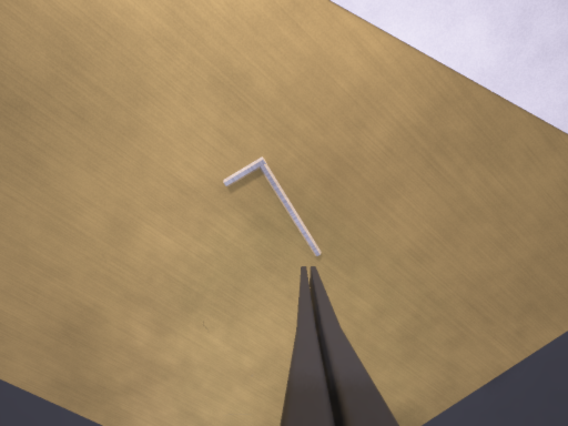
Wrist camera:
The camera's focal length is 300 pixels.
Operator: Is it more than 30 centimeters from the camera to the spot at (112, 51)? Return a boolean.
Robot: false
Operator: Checking: how far is the spot at (495, 80) from my camera right now? [centimeters]
Robot: 14.5 centimeters
Operator: Find the distance between the hex key near (280, 194) and the camera. [centimeters]
Robot: 16.2 centimeters
Operator: I want to know how far the spot at (288, 348) is from the camera. [centimeters]
Robot: 21.0 centimeters
Operator: Please tell me whether the spot at (27, 269) or the spot at (242, 33) is farther from the camera.
Robot: the spot at (27, 269)
